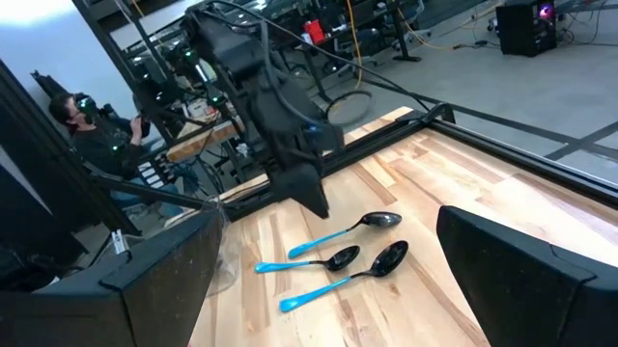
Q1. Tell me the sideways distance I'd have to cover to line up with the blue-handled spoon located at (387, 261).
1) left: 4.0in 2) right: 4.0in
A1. 2) right: 4.0in

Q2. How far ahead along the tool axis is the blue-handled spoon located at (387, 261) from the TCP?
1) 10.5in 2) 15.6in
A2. 1) 10.5in

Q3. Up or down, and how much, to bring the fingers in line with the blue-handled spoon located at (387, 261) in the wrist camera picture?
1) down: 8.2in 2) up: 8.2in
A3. 1) down: 8.2in

